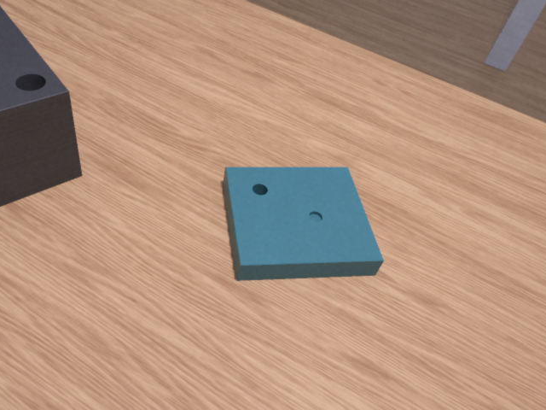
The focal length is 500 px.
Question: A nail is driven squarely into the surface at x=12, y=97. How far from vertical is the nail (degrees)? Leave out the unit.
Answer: 0

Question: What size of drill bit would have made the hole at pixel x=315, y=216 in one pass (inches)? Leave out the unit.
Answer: 0.4

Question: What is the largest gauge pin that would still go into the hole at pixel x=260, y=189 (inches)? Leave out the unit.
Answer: 0.5

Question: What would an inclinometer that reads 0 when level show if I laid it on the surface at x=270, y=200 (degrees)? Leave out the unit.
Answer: 0

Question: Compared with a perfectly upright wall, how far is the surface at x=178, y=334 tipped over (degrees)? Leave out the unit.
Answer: 90

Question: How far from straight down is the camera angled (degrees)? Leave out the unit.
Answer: 43

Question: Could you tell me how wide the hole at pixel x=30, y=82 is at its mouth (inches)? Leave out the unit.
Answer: 0.7

